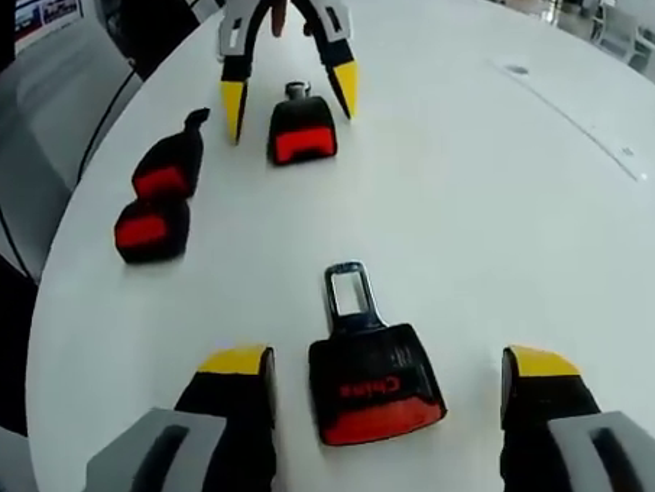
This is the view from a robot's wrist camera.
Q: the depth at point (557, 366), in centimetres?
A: 7.2 centimetres
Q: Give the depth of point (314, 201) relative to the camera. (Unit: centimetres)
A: 20.7 centimetres
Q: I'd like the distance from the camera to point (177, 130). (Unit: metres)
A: 0.304 metres
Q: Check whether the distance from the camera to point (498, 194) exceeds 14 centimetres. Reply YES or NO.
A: YES
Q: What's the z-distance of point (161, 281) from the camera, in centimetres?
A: 17.9 centimetres
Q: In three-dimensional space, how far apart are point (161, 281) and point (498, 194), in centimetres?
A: 24.0 centimetres
